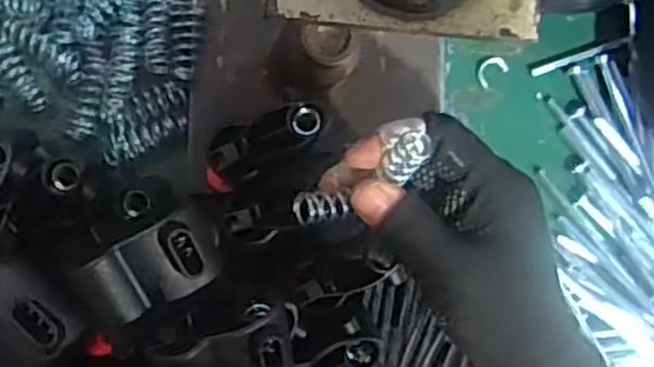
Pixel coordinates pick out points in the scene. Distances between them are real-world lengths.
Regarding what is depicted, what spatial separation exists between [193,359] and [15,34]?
20.1 cm

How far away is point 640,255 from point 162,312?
28.8cm

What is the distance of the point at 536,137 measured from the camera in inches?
18.31

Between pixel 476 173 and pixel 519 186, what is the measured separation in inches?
0.74

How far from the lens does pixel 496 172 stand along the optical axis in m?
0.322

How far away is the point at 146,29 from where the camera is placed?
15.95 inches

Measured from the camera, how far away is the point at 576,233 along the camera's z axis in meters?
0.459

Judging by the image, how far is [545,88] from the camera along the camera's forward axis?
0.468 metres

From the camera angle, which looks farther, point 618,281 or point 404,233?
point 618,281

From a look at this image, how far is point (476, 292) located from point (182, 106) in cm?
18.9

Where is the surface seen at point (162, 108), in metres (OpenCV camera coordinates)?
(-0.089, -0.041, 0.408)

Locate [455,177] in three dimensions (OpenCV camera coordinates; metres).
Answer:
(0.055, -0.003, 0.326)

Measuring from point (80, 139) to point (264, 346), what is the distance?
0.160 meters

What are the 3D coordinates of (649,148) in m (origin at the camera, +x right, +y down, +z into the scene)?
(0.190, -0.020, 0.455)

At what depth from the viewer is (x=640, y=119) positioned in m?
0.456

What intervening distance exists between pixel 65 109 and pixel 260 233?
130mm

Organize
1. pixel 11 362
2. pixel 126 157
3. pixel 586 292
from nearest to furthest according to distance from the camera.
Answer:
1. pixel 11 362
2. pixel 126 157
3. pixel 586 292

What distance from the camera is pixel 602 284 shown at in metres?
0.453

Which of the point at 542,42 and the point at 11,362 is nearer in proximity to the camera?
the point at 11,362

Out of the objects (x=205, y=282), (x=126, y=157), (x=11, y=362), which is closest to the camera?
(x=11, y=362)

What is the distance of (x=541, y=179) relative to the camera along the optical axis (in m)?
0.461

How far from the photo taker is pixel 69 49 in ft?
1.305

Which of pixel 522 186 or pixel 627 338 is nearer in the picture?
pixel 522 186
